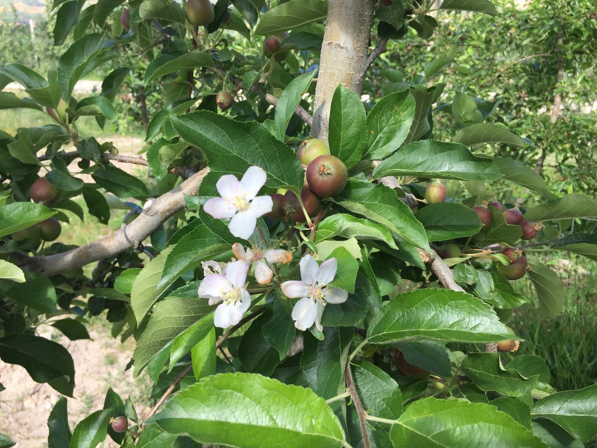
range to the cluster of young apples at (314, 182): 41.9 centimeters.
the thick branch at (119, 239) or the small unripe apple at (326, 175) farther away: The thick branch.
estimated 3D distance, the cluster of young apples at (314, 182) to the spot at (221, 135): 6.3 centimeters.
distance camera to the green leaf at (436, 318): 38.1 centimeters.
camera range to the spot at (389, 266): 49.0 centimeters.
